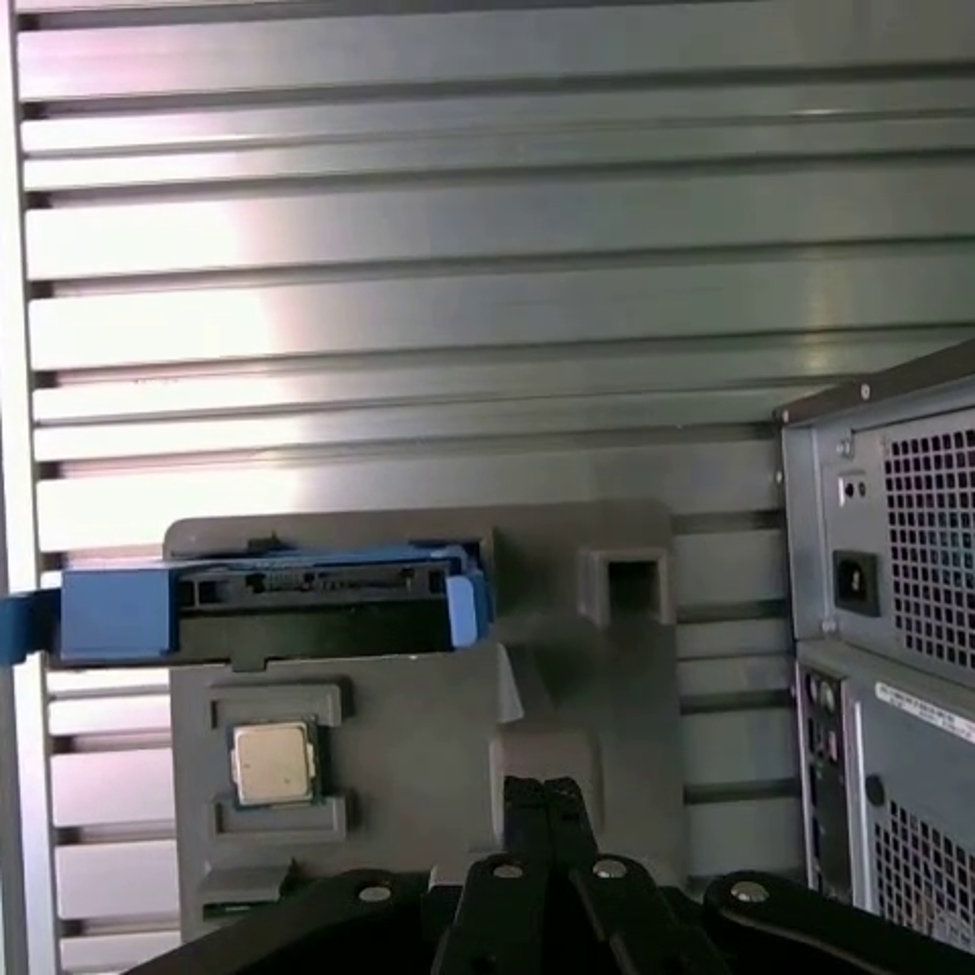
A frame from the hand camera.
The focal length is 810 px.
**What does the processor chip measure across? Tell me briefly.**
0.033 meters or so.

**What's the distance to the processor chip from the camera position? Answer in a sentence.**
The processor chip sits about 0.327 meters away.

